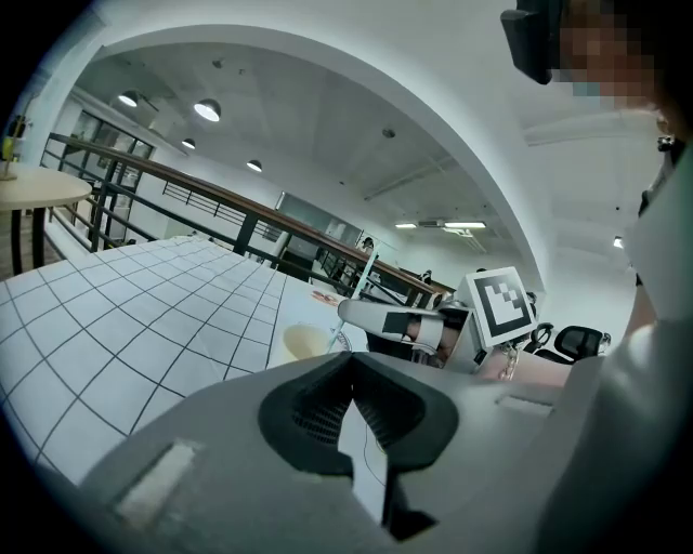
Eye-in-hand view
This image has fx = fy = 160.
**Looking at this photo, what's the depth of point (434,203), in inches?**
It's about 157.0 in away.

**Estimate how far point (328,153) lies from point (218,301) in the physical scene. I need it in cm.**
528.1 cm

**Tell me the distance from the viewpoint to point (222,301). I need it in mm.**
287 mm from the camera.

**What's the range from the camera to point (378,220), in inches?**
227.2 in from the camera.

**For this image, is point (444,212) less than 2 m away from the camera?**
No.

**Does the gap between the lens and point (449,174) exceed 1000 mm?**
Yes.

